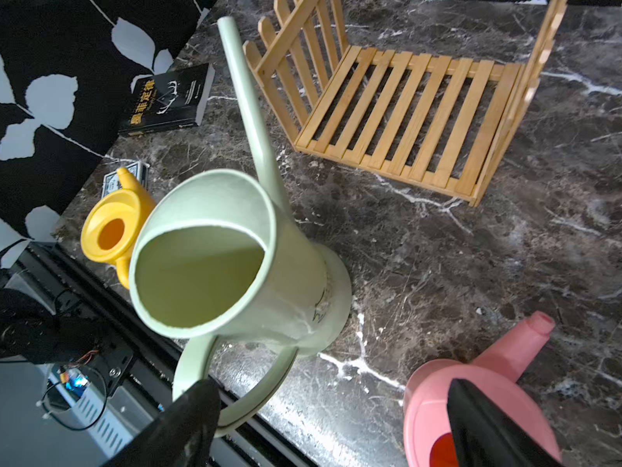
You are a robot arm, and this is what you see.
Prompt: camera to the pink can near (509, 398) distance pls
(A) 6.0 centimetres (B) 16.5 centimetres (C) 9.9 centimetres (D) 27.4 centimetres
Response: B

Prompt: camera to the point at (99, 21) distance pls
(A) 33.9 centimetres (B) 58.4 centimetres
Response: B

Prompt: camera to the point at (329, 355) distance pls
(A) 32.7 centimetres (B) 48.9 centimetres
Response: A

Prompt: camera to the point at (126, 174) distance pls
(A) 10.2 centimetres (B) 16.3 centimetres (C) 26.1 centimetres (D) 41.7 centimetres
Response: D

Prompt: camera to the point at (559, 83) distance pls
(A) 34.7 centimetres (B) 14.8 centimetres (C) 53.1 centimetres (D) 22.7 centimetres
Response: A

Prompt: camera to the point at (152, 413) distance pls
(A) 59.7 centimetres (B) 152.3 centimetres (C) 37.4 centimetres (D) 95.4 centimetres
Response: C

